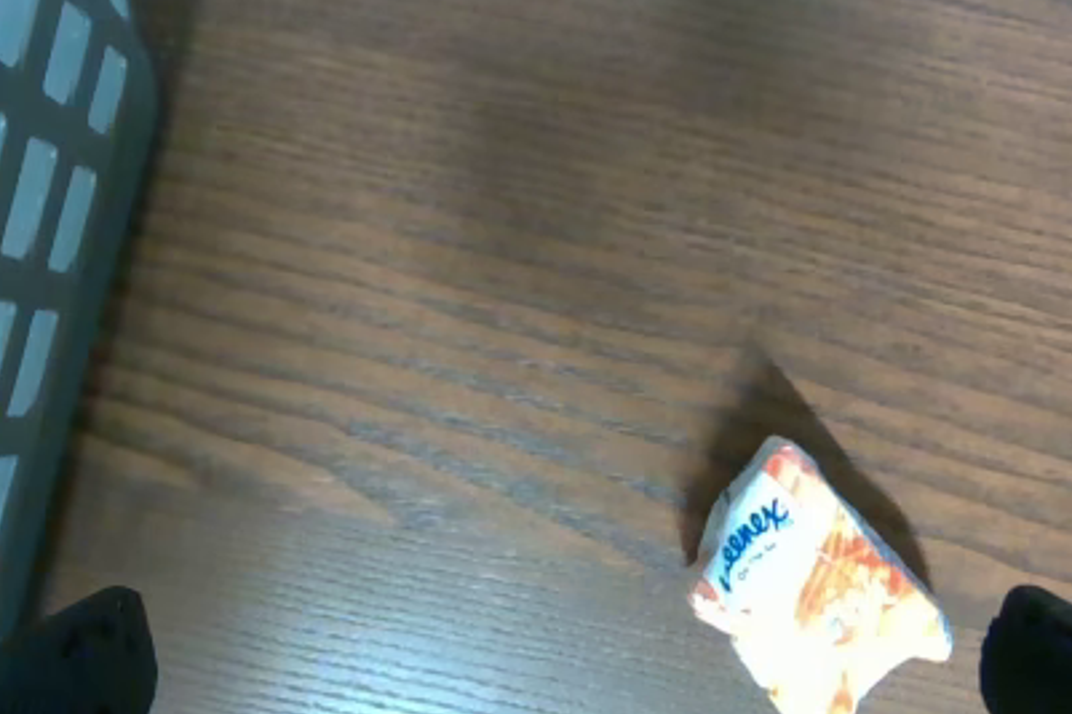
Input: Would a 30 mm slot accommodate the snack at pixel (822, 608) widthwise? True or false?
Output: false
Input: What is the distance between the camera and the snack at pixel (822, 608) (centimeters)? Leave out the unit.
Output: 21.4
